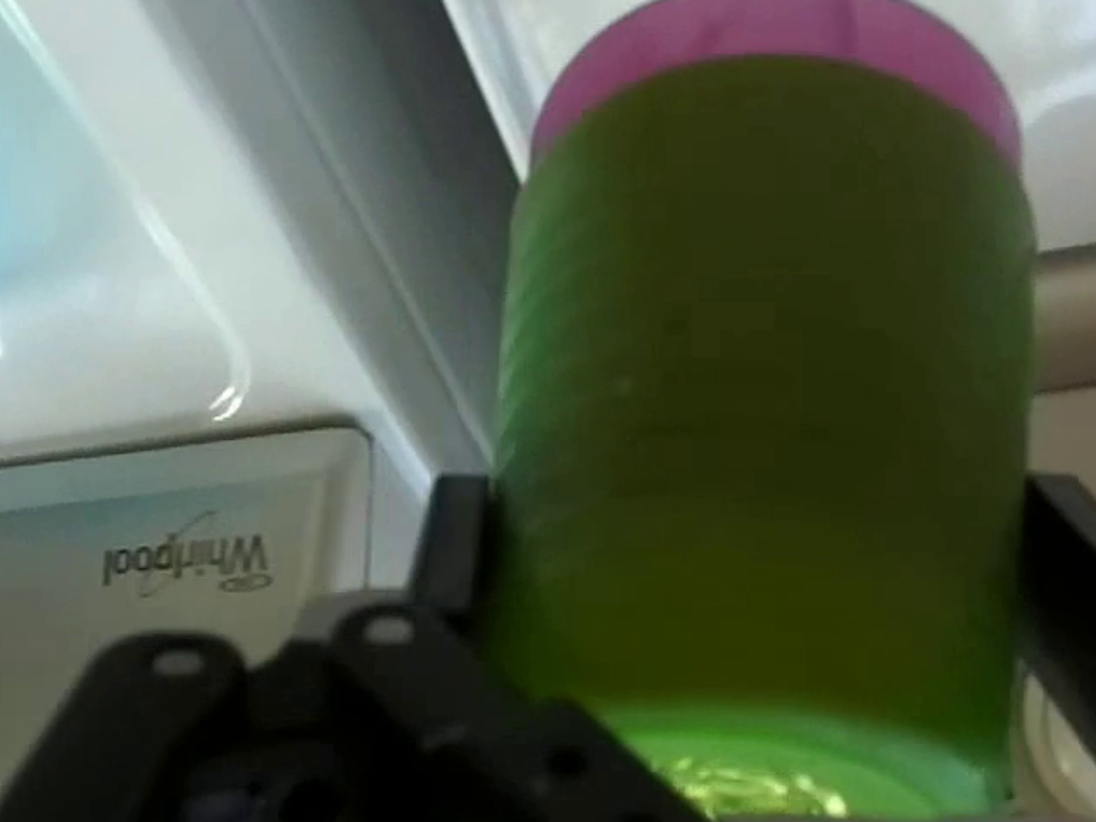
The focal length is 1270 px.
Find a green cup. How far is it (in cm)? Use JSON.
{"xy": [768, 297], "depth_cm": 14.8}
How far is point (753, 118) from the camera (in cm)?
15.8
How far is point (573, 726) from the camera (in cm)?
9.8
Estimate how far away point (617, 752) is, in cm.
9.5
